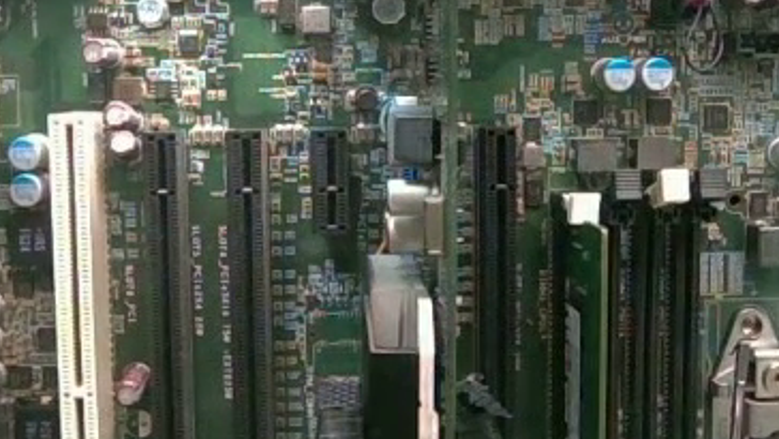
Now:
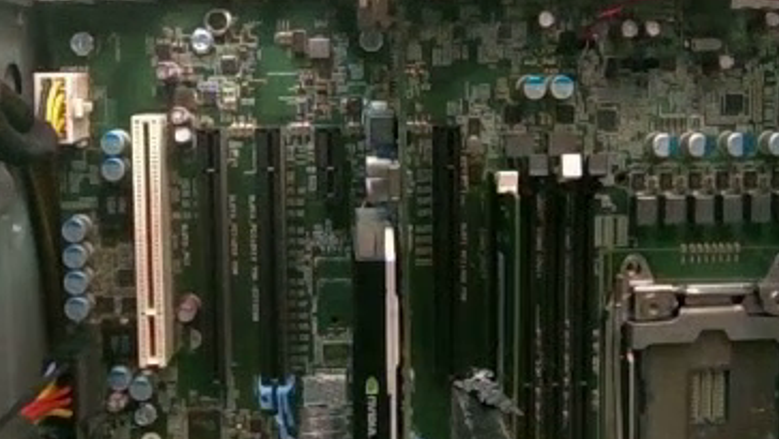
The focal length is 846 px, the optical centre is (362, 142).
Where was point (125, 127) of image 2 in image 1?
[43, 130]
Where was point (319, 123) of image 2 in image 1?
[317, 124]
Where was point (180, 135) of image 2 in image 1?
[120, 142]
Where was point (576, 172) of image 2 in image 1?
[684, 194]
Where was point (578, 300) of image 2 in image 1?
[678, 371]
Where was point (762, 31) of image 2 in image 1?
out of view
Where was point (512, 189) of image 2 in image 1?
[592, 219]
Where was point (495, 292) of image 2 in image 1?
[561, 359]
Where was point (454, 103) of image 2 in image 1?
[505, 97]
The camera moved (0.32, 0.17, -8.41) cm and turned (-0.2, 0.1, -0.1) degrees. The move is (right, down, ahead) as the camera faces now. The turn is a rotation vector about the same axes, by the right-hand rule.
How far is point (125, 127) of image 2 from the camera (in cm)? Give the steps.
Match in image 1: (43, 130)
Lens distortion: small
Without the rotation = (43, 130) rotated by (0.2, -0.1, 0.1) degrees = (41, 126)
Shift in x = 41 - 125 = -84 px
Pixels from centre = 41 - 362 = -321 px
Depth = (focal length · move right - pixels from centre · move ahead) / shift = (846 · 0.32 - (-321) · (-8.41)) / (-84) = (270.72 - 2699.61) / (-84) = -2428.89 / (-84) = 28.9 cm
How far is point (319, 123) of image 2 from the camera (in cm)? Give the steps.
Match in image 1: (317, 124)
Lens distortion: small
Without the rotation = (317, 124) rotated by (0.2, -0.1, 0.1) degrees = (316, 121)
Shift in x = 316 - 319 = -3 px, too small to triangulate
Depth by eye ≈ 29.6 cm
